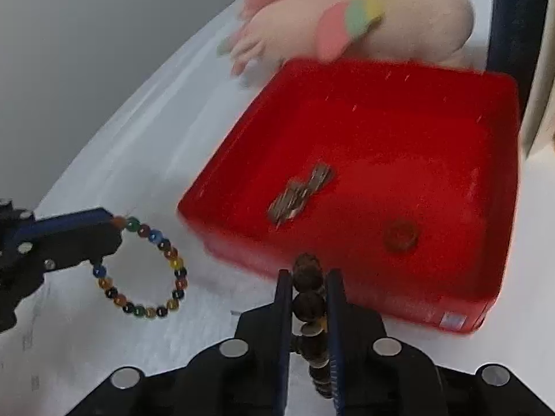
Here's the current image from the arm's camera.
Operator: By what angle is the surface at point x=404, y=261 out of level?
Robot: 2 degrees
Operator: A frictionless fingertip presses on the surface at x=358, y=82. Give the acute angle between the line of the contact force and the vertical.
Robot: 87 degrees
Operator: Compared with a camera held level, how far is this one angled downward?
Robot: 50 degrees
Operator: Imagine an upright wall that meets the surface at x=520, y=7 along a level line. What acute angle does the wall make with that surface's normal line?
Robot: 87 degrees
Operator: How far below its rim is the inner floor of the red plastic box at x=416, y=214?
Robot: 6.3 cm
